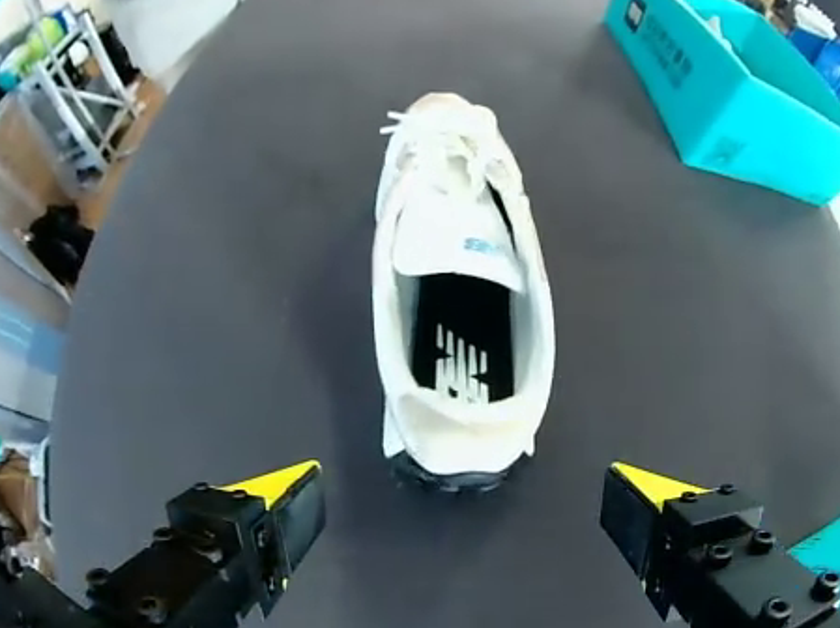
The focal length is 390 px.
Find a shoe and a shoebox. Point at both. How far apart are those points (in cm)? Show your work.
Shoe: pixel (463, 296), depth ~ 22.7 cm
Shoebox: pixel (749, 114), depth ~ 27.4 cm
Gap in the image plane ~ 34.4 cm
Depth gap = 27.4 - 22.7 = 4.7 cm
Total distance = sqrt(gap in the image plane**2 + depth gap**2) = sqrt(34.4**2 + 4.7**2) = 34.7 cm
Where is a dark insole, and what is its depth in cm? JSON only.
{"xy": [463, 348], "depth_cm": 22.1}
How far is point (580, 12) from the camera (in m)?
0.491
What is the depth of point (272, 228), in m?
0.288
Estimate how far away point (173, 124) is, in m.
0.329
